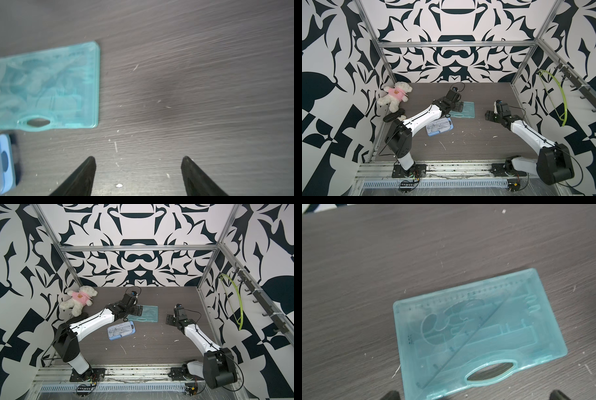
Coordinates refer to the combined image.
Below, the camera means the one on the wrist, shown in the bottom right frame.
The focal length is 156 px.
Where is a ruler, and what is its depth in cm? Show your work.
Pixel: (462, 296)
Endpoints: (399, 355), (552, 311)
Size in pixels = √((552 − 399)² + (355 − 311)²) = 159 px
True size ≈ 27.7 cm
Distance = focal length × true size ÷ size in pixels = 156 × 27.7 ÷ 159 = 27.2 cm
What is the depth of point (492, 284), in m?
0.296
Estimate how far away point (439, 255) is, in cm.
30.6
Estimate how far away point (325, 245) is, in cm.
29.5
